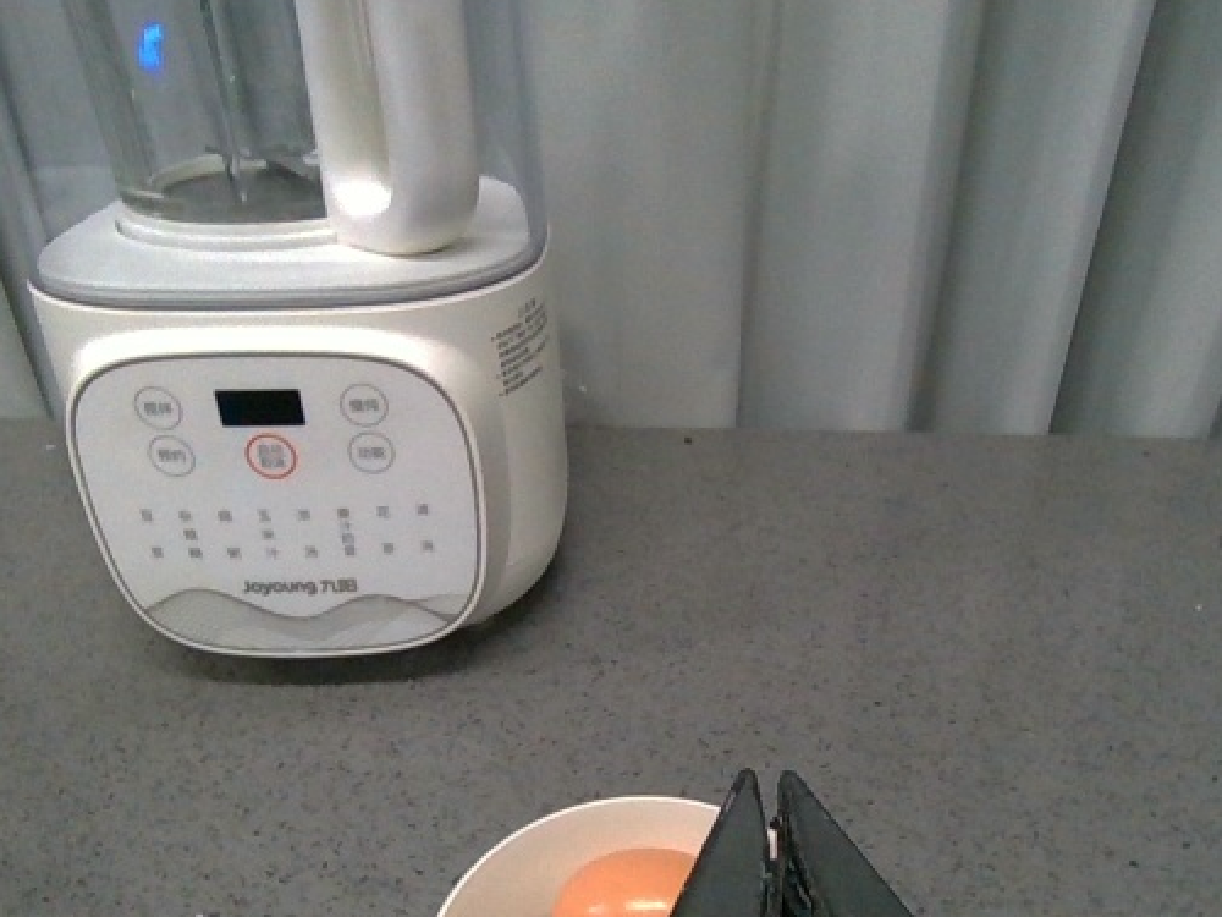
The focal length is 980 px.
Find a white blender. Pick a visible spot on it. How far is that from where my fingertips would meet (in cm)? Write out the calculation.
Where the fingertips would meet: at (740, 796), depth ≈ 10.0 cm
White blender: at (301, 321), depth ≈ 34.0 cm
Forward = object depth − fingertip depth = 34.0 − 10.0 = 24.0 cm
Right of the fingertips ≈ -13.5 cm
Down from the fingertips ≈ -11.2 cm
Total distance = √(forward² + right² + down²) = √(24.0² + (-13.5)² + (-11.2)²) = 29.7 cm
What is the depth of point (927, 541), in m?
0.534
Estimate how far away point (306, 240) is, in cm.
36.1
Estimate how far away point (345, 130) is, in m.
0.342
